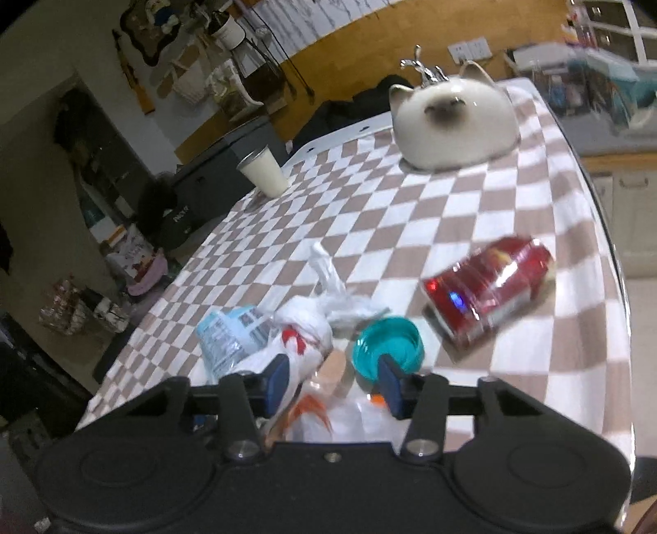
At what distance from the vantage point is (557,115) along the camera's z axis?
2.166 feet

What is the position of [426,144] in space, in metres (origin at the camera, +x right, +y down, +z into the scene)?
(0.114, -0.175, 0.343)

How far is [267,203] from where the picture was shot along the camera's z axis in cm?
63.3

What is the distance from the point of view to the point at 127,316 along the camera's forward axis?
1.686 meters

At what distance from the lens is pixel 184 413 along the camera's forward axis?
6.6cm

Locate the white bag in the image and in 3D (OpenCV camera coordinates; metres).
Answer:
(304, 336), at (-0.023, 0.038, 0.225)

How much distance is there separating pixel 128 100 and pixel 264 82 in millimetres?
1315

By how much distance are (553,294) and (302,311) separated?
186 millimetres

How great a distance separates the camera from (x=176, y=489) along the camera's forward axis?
0.038 metres

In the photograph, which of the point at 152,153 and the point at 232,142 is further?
the point at 152,153

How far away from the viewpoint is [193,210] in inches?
70.98

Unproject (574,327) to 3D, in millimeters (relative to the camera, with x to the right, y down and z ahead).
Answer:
(148, 27, 145)

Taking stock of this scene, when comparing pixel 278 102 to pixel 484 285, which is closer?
pixel 484 285

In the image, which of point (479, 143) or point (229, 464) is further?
point (479, 143)

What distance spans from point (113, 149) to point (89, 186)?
53.1 cm

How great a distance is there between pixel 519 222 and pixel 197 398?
26.7cm

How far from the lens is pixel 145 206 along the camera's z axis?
185.1cm

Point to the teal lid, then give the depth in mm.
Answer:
(388, 343), 221 mm

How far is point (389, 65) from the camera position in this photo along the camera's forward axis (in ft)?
3.534
